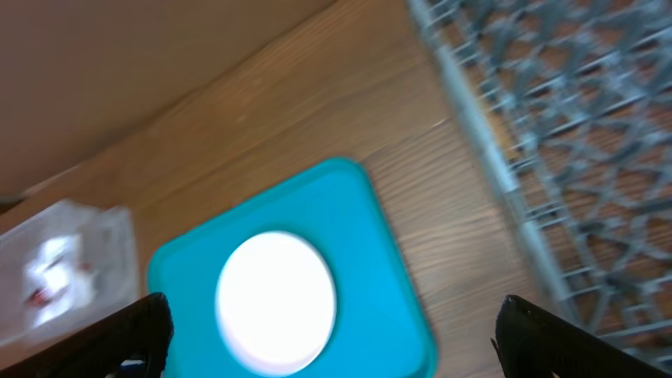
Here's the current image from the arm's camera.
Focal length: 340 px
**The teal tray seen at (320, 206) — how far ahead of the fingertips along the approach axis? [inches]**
about 14.0 in

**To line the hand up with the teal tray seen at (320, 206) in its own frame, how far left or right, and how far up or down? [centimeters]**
left 2.0 cm; down 15.2 cm

